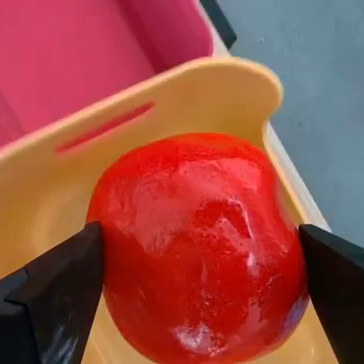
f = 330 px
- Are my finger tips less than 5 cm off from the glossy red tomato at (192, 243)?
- yes
